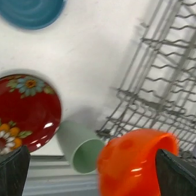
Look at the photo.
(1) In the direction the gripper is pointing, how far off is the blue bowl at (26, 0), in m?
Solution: Approx. 0.285 meters.
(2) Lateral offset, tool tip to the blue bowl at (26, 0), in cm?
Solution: Roughly 11.2 centimeters to the left for the blue bowl at (26, 0).
